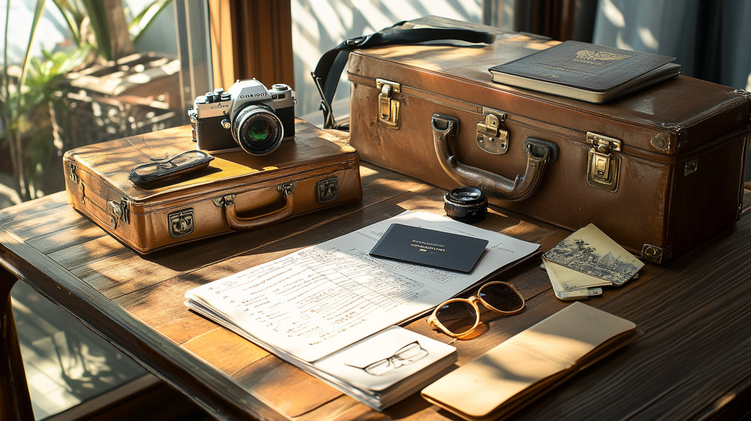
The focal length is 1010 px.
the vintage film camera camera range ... 1.28 meters
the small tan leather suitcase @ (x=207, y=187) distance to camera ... 1.24 meters
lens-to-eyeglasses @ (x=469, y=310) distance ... 1.12 meters
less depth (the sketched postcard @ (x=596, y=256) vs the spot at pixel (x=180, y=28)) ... the sketched postcard @ (x=596, y=256)
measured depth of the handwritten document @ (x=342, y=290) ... 1.13 meters
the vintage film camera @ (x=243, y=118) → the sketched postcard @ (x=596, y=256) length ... 0.47 meters
